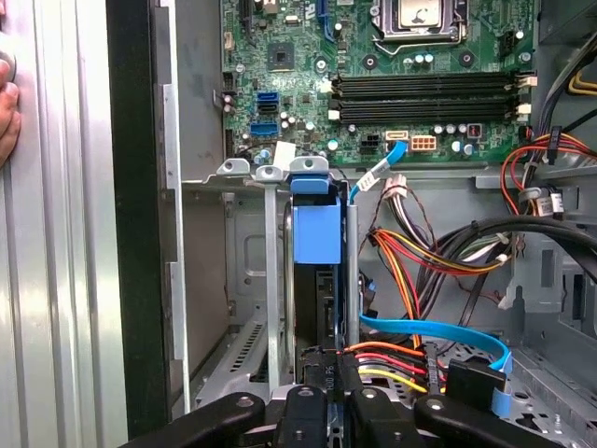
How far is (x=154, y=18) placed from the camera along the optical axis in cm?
15.3

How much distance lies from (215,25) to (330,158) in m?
0.141

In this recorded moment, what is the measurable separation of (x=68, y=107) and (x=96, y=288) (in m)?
0.168

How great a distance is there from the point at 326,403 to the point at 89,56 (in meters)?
0.360

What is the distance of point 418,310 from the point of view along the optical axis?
0.815 feet

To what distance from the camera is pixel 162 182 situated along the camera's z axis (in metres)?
0.158

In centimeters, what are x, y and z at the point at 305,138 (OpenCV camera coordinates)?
(0.6, -7.3, 30.1)

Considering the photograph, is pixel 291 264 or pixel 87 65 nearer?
pixel 291 264

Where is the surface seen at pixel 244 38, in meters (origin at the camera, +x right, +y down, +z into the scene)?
(-0.044, -0.156, 0.301)

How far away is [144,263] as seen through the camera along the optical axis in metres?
0.157

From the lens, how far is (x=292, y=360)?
17.7 centimetres

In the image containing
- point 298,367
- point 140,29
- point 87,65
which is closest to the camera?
point 140,29

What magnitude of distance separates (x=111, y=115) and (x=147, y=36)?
0.036 metres

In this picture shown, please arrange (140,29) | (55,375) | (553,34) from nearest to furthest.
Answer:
(140,29), (553,34), (55,375)

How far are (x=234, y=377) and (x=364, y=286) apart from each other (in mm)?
135

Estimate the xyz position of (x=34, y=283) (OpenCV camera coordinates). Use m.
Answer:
(-0.250, 0.052, 0.346)

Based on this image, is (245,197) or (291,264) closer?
(291,264)

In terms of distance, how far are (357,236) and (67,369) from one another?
1.086ft

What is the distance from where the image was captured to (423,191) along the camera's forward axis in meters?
0.309

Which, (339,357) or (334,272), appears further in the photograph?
(334,272)

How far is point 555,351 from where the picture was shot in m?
0.264

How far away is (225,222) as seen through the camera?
32.8 centimetres

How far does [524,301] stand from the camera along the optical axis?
0.851ft
